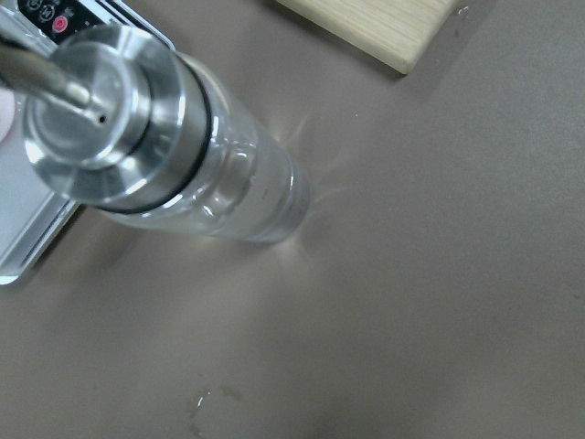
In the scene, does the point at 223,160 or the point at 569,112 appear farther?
the point at 569,112

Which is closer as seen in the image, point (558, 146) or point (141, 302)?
point (558, 146)

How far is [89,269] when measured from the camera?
0.987ft

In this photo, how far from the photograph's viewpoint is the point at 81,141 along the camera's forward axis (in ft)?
0.358

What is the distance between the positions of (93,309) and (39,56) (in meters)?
0.242

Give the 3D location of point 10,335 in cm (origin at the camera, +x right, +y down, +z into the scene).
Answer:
(-20.9, 8.6, 31.1)

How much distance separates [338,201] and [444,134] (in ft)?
0.248

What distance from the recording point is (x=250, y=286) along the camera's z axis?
0.905 ft

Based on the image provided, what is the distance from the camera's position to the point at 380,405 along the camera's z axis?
10.02 inches

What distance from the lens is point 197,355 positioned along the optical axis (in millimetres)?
280

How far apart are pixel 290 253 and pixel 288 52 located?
133 millimetres

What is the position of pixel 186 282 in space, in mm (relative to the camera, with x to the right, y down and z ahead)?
(-73, 43, 285)

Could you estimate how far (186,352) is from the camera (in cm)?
28.2

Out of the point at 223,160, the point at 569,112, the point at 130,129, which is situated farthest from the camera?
the point at 569,112

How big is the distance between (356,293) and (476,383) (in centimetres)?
8.5

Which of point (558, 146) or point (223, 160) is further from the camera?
point (558, 146)

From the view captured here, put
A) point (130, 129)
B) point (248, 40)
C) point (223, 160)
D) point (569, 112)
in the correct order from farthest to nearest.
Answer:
point (248, 40), point (569, 112), point (223, 160), point (130, 129)

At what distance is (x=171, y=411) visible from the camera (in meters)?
0.281

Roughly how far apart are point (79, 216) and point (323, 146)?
0.182 metres

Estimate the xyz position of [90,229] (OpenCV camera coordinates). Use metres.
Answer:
(-0.145, 0.008, 0.302)

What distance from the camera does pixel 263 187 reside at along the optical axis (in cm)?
17.5

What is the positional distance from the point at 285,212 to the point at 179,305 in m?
0.112

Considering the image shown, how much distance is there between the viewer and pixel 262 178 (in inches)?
6.74
